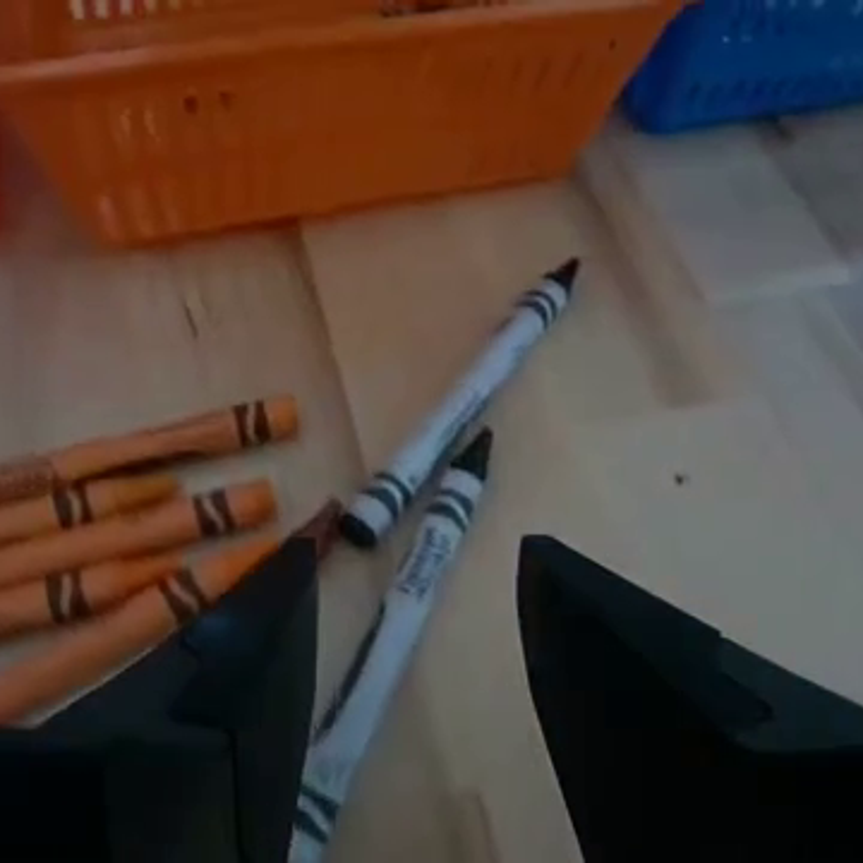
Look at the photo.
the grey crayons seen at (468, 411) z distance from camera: 16.8 cm
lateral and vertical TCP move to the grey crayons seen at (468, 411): right by 1.6 cm and up by 0.1 cm
